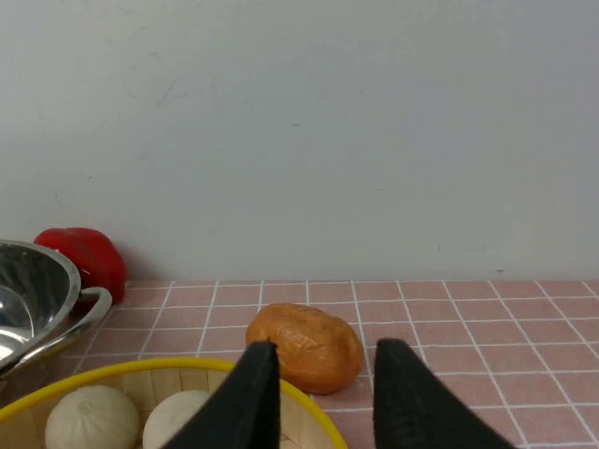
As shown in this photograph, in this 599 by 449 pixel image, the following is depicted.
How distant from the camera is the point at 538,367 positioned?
445 mm

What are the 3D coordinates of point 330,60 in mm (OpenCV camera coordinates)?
(29, -153, 530)

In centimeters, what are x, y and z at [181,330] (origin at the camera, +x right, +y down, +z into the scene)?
(-10.8, 9.7, 51.8)

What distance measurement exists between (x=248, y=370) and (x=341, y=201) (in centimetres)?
48.8

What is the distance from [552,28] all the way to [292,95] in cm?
24.1

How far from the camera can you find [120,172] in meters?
0.579

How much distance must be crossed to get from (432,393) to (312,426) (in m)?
0.244

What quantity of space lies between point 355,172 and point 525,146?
6.53 inches

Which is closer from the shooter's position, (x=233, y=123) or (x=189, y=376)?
(x=189, y=376)

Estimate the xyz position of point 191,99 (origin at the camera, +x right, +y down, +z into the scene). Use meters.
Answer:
(-0.104, -0.120, 0.549)

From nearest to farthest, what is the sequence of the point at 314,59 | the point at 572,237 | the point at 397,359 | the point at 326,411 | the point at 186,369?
the point at 397,359 < the point at 186,369 < the point at 326,411 < the point at 314,59 < the point at 572,237

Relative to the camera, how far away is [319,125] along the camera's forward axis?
0.553 metres

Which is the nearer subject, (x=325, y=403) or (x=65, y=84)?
(x=325, y=403)

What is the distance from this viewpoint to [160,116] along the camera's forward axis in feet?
1.826

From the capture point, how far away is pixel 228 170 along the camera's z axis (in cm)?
57.5

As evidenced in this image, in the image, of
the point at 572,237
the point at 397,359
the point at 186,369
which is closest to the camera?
the point at 397,359

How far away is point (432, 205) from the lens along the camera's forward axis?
579 millimetres

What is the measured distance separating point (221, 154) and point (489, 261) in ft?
0.992

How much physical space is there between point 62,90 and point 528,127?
44.7 centimetres

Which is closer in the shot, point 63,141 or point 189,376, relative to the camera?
point 189,376

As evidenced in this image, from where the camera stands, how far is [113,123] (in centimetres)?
56.0

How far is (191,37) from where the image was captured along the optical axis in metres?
0.528

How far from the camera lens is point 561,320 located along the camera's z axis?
0.508 m
